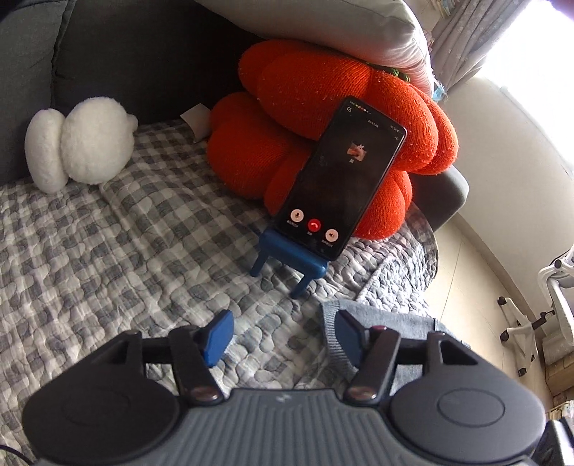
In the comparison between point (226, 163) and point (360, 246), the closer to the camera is point (226, 163).
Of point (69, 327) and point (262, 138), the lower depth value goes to point (69, 327).
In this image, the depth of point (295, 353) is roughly 25.1 cm.
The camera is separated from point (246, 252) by 29.7 cm.
